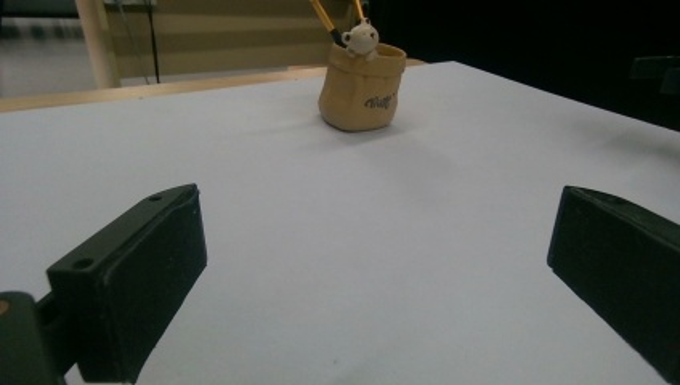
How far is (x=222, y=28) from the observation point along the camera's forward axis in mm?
1524

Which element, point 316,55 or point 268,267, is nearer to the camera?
point 268,267

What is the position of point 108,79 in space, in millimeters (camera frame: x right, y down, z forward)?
(-971, -474, 1447)

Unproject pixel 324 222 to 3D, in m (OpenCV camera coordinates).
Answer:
(-0.010, 0.020, 0.238)

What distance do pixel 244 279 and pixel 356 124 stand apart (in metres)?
0.214

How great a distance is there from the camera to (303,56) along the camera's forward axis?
73.38 inches

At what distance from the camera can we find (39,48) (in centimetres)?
259.6

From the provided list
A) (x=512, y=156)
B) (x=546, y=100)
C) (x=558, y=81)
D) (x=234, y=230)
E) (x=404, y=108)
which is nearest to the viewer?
(x=234, y=230)

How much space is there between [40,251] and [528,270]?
286 mm

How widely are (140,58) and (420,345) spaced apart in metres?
1.600

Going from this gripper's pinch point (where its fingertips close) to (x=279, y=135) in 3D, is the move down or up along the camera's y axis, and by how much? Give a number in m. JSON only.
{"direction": "up", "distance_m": 0.057}

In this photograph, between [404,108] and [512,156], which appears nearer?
[512,156]

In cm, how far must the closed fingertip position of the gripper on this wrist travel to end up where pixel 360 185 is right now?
17.0

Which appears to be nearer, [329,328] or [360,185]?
[329,328]

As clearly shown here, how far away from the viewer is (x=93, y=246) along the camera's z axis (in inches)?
2.40

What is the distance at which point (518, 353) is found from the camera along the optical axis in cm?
17.3

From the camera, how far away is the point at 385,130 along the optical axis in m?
0.379

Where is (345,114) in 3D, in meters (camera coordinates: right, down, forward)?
(0.006, -0.078, 0.349)

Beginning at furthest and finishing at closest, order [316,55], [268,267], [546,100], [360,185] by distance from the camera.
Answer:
1. [316,55]
2. [546,100]
3. [360,185]
4. [268,267]

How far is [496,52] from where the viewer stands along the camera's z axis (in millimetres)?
1085

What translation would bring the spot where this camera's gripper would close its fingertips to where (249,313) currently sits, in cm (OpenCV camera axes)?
(-5.5, 5.8, 6.1)

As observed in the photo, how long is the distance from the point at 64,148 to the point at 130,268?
27.8 cm

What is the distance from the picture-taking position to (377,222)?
0.245 meters

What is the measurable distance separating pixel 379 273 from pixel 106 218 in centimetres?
17.0

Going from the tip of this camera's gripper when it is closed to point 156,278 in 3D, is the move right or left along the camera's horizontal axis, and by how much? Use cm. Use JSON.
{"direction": "left", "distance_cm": 4.6}

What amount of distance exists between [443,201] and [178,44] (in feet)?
5.020

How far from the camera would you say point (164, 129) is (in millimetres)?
318
